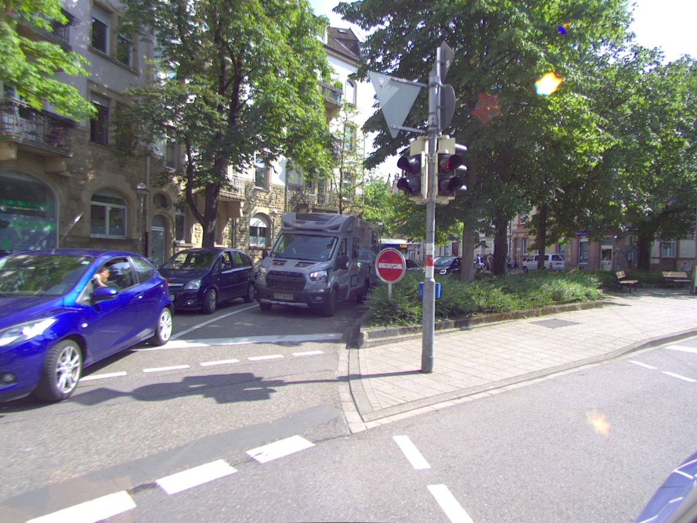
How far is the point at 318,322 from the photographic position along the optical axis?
9781 millimetres

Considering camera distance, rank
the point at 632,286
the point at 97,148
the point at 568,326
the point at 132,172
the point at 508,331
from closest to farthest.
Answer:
the point at 508,331 < the point at 568,326 < the point at 97,148 < the point at 132,172 < the point at 632,286

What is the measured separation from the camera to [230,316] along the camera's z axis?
9621mm

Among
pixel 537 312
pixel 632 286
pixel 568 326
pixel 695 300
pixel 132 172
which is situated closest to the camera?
pixel 568 326

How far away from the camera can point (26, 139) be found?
13.1 m

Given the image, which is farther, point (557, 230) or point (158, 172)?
point (557, 230)

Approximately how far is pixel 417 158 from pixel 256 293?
6108mm

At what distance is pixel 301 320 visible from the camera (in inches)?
382

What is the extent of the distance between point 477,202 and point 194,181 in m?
12.0

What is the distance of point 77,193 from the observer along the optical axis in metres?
16.1

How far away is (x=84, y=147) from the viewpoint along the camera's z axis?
16377 mm

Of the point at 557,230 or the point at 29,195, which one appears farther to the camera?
the point at 557,230

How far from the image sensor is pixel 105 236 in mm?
17689

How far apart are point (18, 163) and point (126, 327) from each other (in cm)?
1230

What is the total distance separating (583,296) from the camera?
11868mm

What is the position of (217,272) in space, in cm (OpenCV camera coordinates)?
(-326, 26, 1069)

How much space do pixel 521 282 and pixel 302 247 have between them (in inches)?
264

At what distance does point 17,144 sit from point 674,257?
49.7m

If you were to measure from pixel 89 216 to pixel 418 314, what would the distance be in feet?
47.2

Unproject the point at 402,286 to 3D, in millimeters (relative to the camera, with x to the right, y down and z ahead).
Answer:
(1106, 481, 8860)

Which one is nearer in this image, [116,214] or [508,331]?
[508,331]

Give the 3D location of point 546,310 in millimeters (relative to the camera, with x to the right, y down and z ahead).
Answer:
(4858, 1148, 10722)

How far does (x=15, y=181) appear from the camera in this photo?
15049 millimetres
